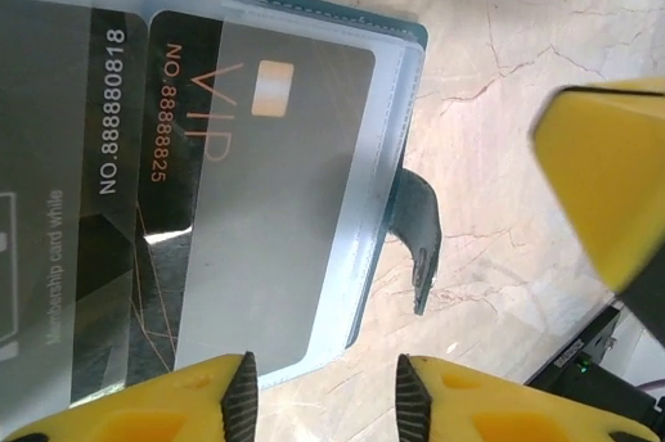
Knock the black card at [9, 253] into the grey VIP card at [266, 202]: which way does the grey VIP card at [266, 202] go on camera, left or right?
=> Right
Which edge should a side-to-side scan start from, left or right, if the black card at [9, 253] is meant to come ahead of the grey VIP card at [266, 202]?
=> Left
